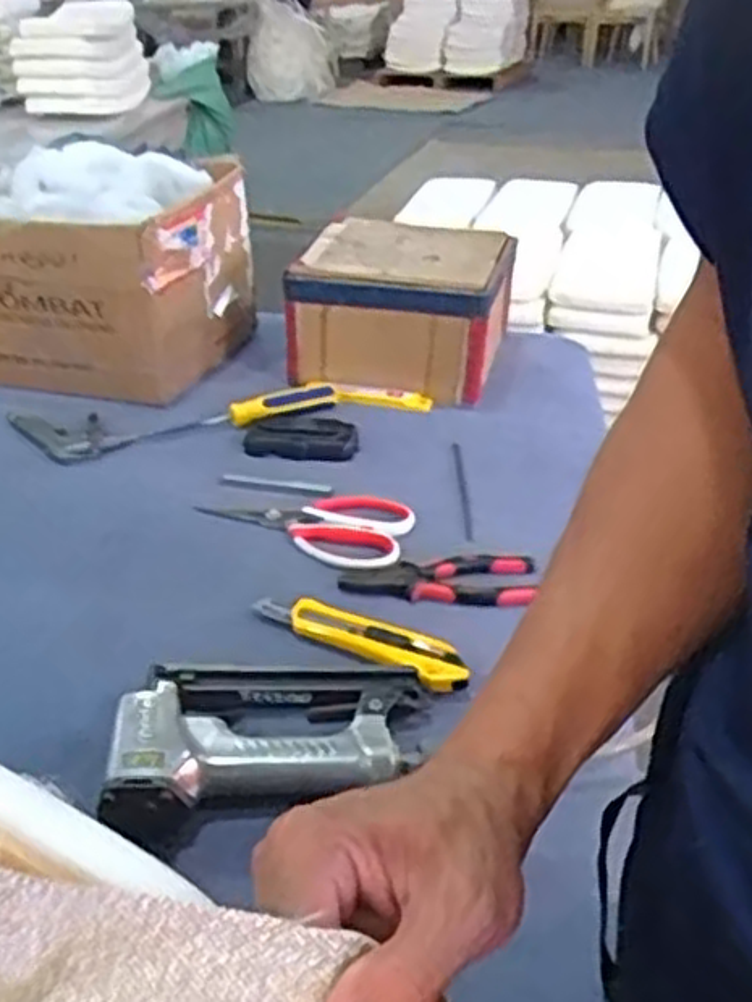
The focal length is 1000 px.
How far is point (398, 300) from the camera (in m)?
1.022
